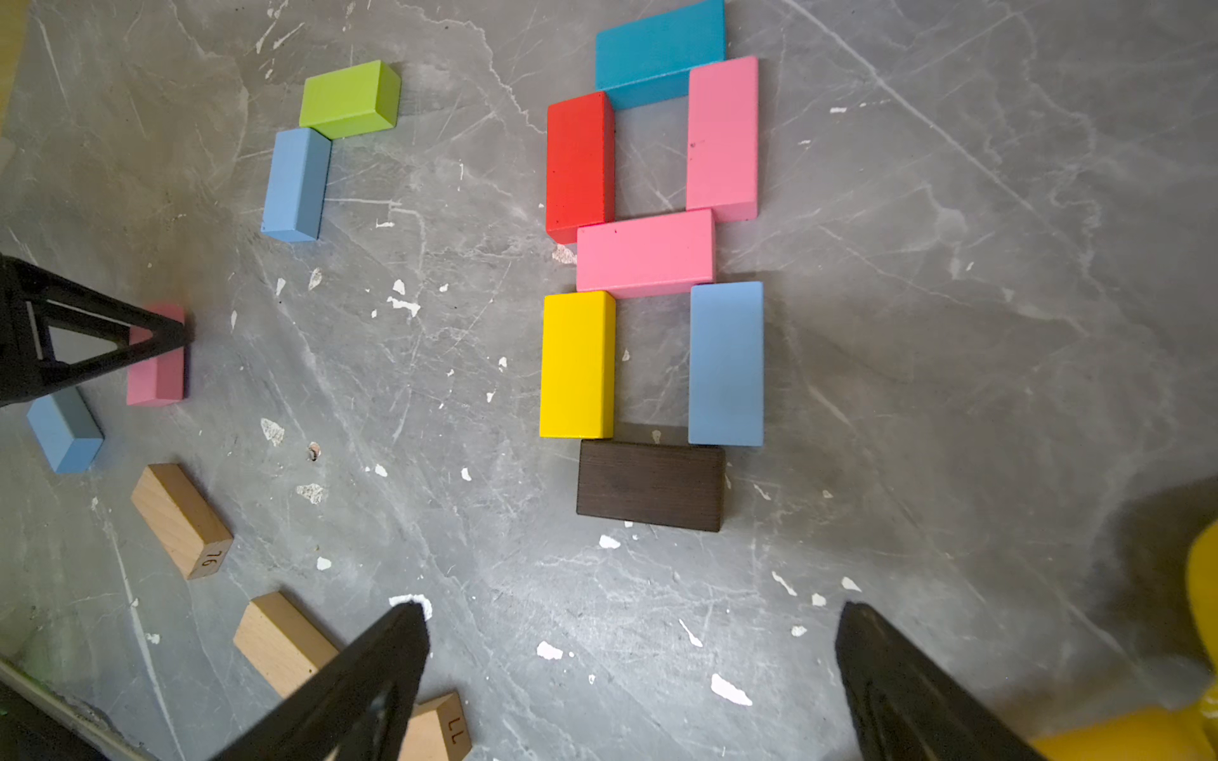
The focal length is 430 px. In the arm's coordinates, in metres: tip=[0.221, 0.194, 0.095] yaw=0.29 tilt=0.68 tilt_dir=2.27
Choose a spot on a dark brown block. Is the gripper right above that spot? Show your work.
Dark brown block: at (649, 486)
Going straight down, the gripper lands at: (689, 546)
Offset right in the image ~ -0.013 m
Offset up in the image ~ 0.023 m
Image right, in the arm's axes = (cos(yaw), sin(yaw)) = (cos(0.29), sin(0.29)) = (0.958, 0.286)
Image up, in the arm's axes = (-sin(yaw), cos(yaw)) = (-0.286, 0.958)
Move = offset right * image right + offset up * image up = -0.013 * (0.958, 0.286) + 0.023 * (-0.286, 0.958) = (-0.019, 0.018) m
Target = tip + move = (0.221, 0.194) + (-0.019, 0.018) = (0.202, 0.212) m
Length of the move = sqrt((-0.019)**2 + 0.018**2) = 0.026 m
Lined up (within 0.02 m)? 0.026 >= 0.02, so no
